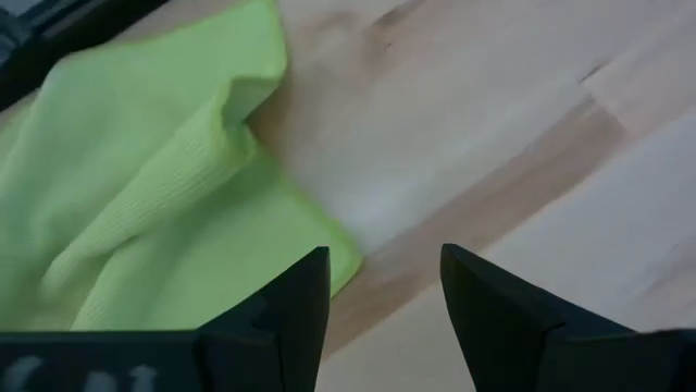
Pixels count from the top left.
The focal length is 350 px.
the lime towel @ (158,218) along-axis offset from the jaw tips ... 3.7 centimetres.
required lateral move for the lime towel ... Left.
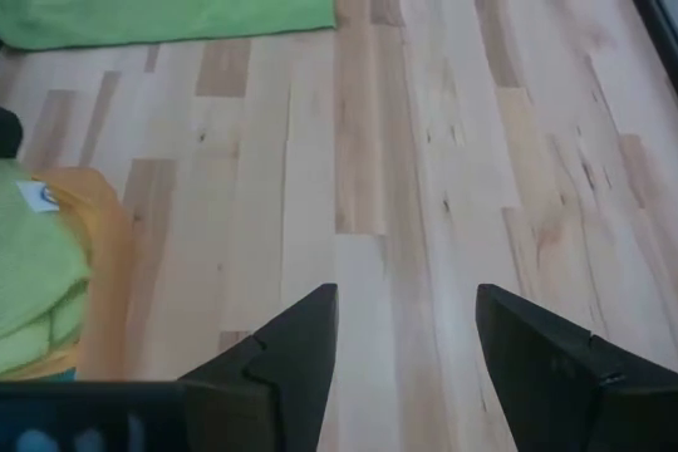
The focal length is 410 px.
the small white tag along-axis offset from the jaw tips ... 15.0 centimetres.
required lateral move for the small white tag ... Left.
